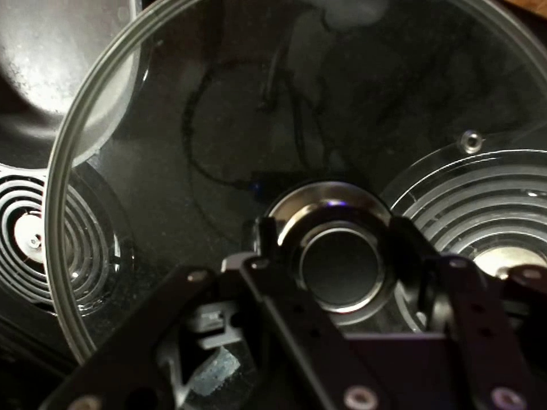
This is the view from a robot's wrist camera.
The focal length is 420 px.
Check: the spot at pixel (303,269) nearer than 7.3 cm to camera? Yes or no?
No
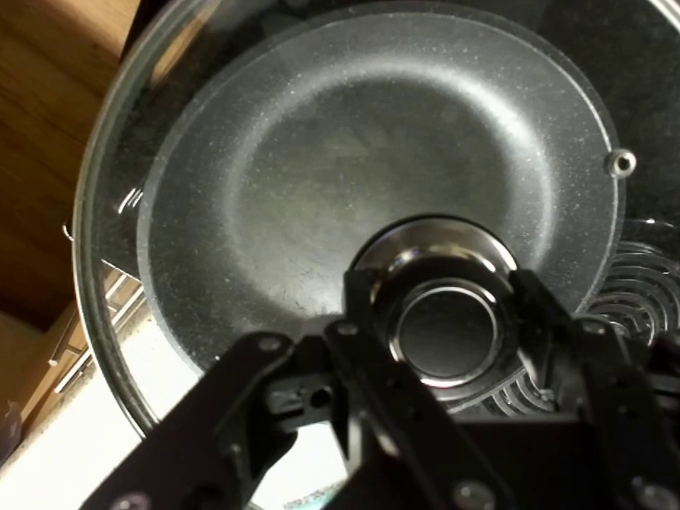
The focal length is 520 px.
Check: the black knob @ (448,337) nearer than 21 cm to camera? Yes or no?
Yes
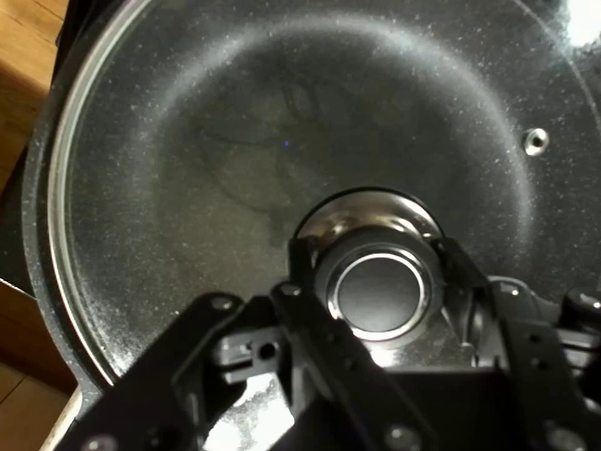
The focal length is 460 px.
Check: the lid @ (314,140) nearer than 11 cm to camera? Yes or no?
No
